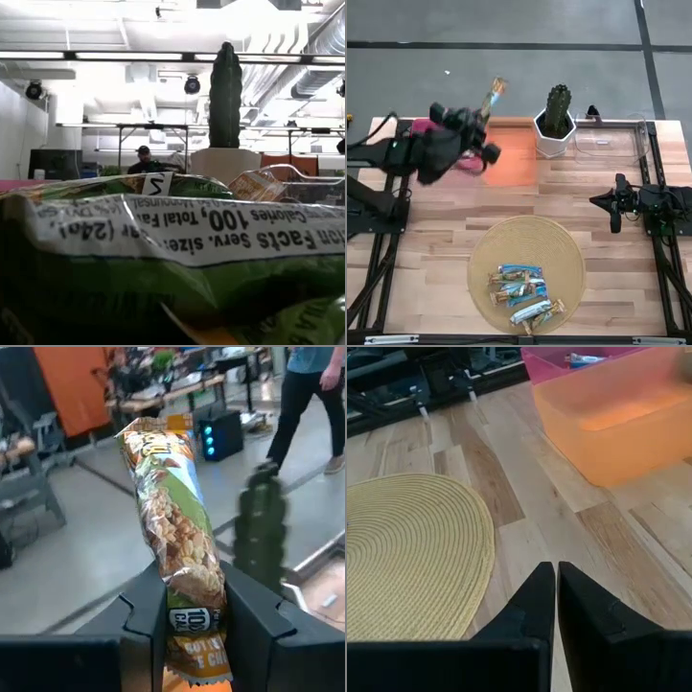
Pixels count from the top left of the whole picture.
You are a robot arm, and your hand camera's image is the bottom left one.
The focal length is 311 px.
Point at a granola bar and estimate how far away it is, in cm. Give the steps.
Position in the image: (171, 529)
Edge pixels: (155, 556), (215, 543)
Span in pixels = √((215 - 155)² + (556 - 543)²) = 61 px
Physical span ≈ 1.9 cm
Distance from the camera = focal length · physical span / span in pixels = 311 · 1.9 / 61 = 9.7 cm
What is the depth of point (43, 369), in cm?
372.3
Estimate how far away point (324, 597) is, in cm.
62.1
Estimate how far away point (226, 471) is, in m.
3.473
